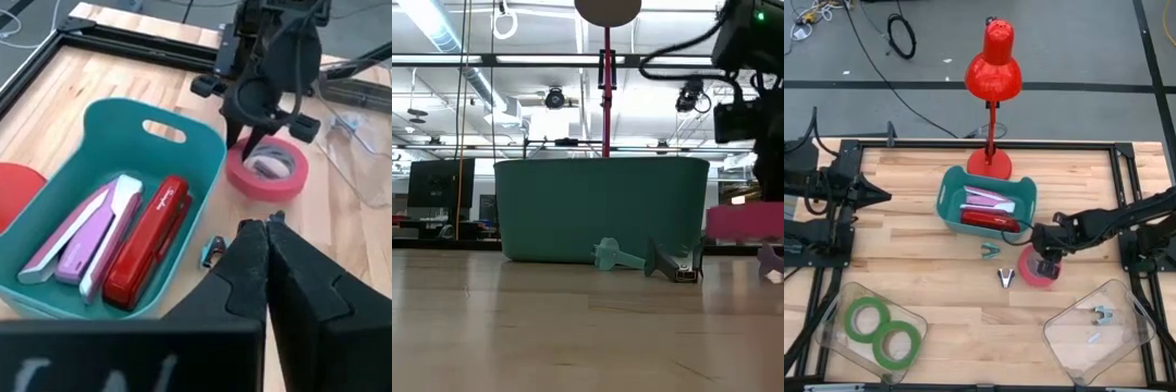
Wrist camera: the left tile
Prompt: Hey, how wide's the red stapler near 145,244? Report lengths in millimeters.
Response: Around 45 mm across.

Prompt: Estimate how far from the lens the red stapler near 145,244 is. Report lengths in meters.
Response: Roughly 0.450 m.

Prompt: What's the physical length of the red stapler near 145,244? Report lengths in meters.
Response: It measures roughly 0.166 m.

